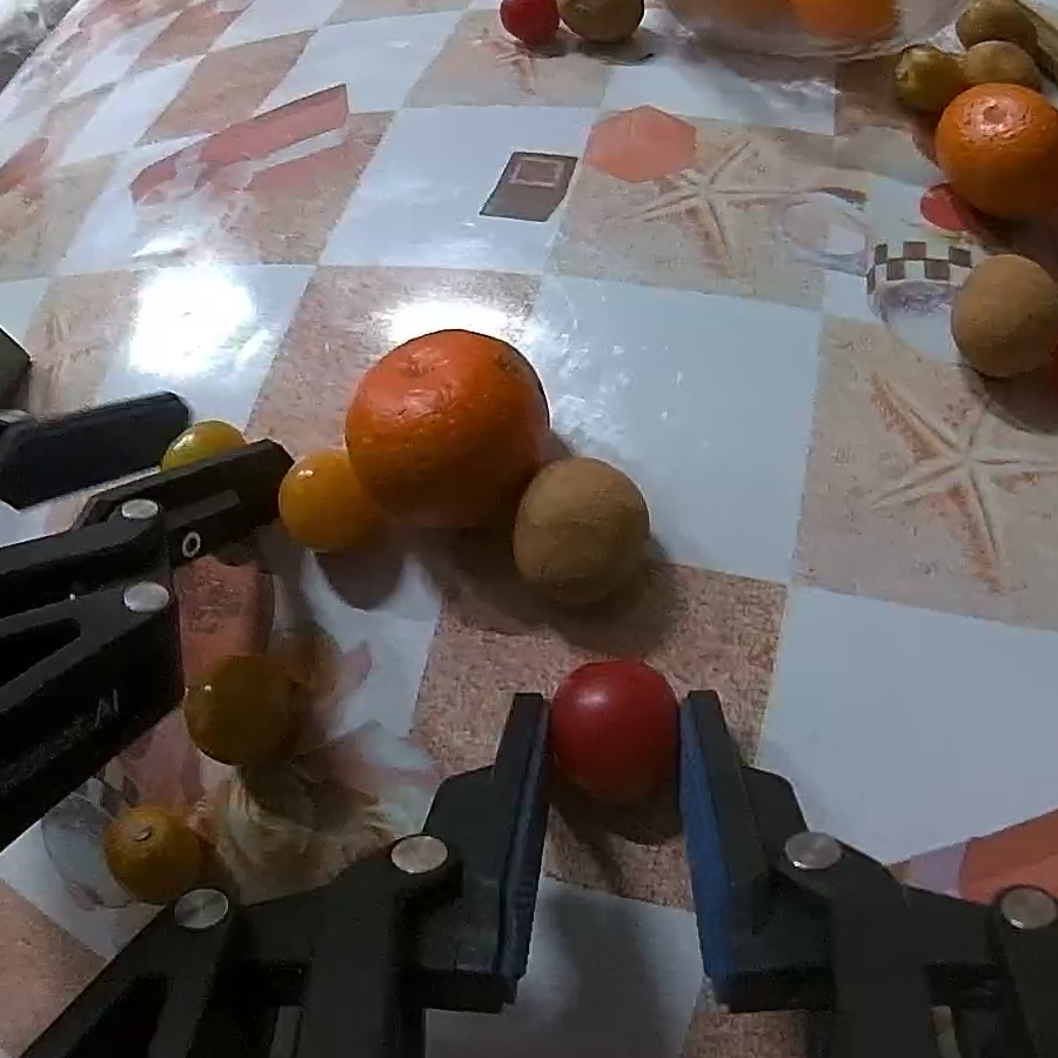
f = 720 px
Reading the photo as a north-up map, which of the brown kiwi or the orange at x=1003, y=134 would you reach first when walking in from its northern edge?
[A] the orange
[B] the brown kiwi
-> A
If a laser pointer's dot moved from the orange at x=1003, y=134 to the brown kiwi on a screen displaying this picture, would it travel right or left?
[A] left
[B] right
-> A
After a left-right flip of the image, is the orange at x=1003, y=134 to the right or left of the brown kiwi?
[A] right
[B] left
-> B
